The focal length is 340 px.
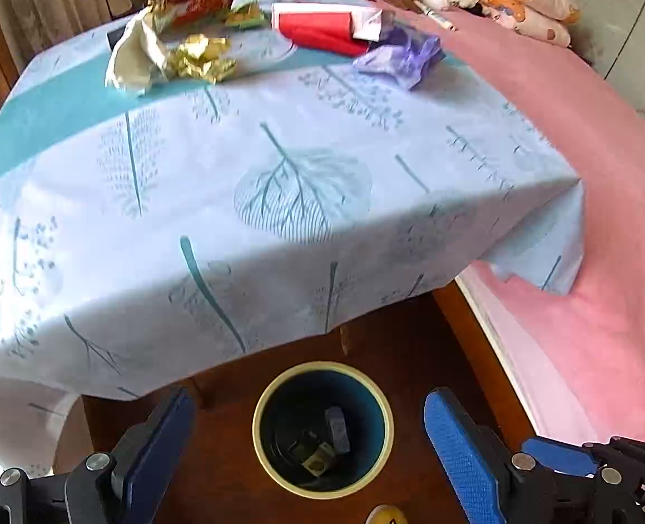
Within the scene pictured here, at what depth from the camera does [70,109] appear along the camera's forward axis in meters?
0.28

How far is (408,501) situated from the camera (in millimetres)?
637

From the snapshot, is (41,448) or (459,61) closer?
(41,448)

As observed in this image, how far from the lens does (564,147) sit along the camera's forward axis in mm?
592

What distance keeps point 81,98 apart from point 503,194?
17.56 inches

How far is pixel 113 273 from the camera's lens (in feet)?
0.59

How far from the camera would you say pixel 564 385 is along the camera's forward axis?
0.41 m

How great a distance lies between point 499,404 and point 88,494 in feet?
2.43

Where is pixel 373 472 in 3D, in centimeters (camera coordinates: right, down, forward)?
(8.7, 33.9, 47.6)

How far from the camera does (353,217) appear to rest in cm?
21.7

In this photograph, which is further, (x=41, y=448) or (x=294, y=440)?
(x=294, y=440)

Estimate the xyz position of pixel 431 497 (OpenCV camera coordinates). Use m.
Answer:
(0.270, 0.549, 0.644)

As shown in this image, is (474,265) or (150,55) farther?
(474,265)

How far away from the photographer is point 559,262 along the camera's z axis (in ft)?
1.19

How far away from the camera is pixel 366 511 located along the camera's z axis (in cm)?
62.1

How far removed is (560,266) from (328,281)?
1.066ft

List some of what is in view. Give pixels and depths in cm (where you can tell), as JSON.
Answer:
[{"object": "pink bed", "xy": [640, 212]}, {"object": "light blue leaf-print cloth", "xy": [239, 189], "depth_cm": 22.1}, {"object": "red packet", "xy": [323, 28], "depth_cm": 31.8}, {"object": "crumpled cream wrapper", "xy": [137, 59], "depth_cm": 26.3}, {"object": "purple wrapper", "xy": [401, 59], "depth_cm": 28.7}]

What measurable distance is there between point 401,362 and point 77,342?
0.76 m
